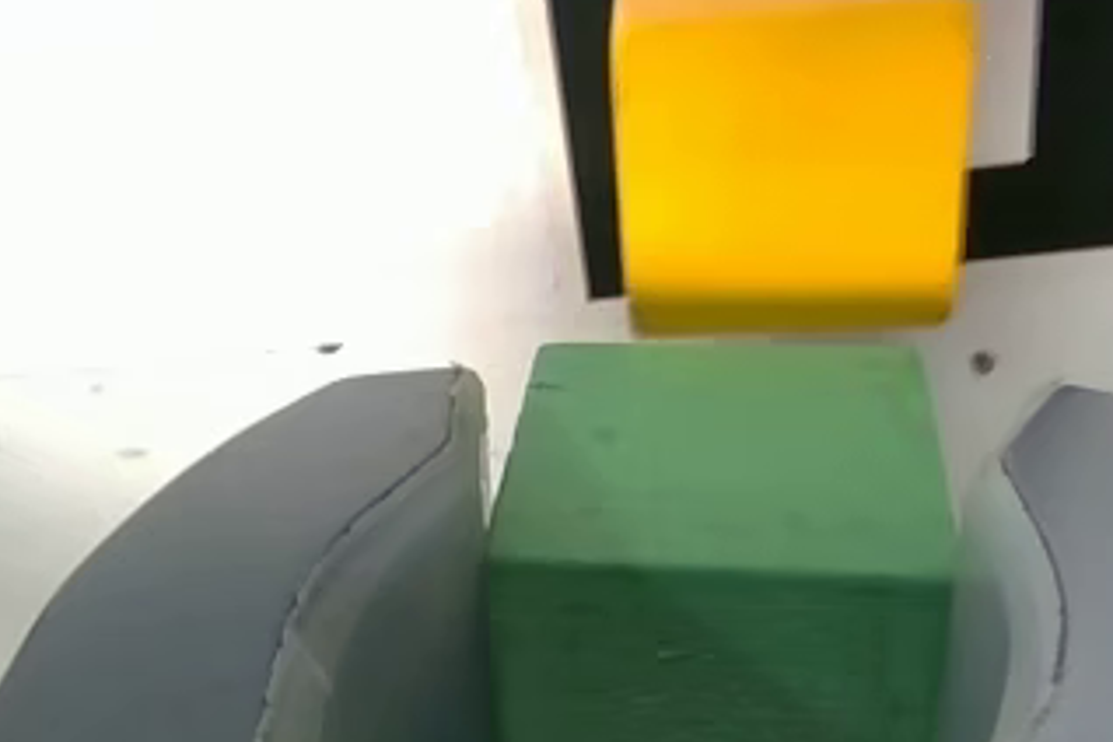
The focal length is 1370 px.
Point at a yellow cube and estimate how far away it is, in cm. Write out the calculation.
Location: (796, 127)
Opposite edges: (615, 129), (971, 121)
Apparent size = √((971 − 615)² + (129 − 121)²) = 356 px
True size ≈ 3.9 cm
Depth = focal length × true size ÷ apparent size = 1370 × 3.9 ÷ 356 = 15.0 cm
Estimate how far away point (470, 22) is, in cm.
23.2
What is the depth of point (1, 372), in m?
0.28
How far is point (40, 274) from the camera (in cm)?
26.9
